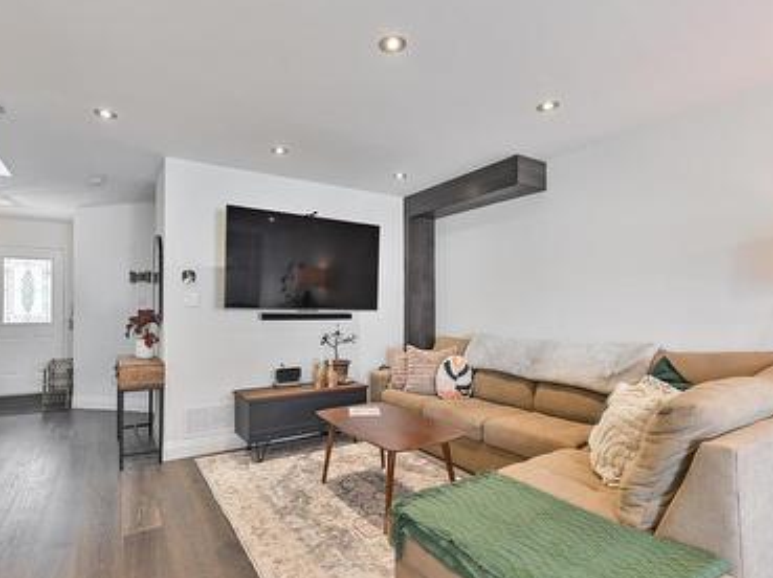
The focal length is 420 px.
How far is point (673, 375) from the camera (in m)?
2.499
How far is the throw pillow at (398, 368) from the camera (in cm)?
383.2
